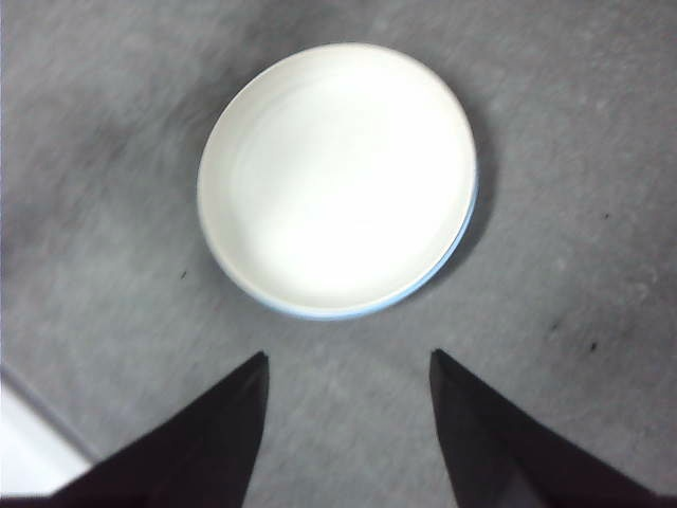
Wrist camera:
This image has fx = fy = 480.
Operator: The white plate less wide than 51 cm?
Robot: yep
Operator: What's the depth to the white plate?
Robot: about 37 cm
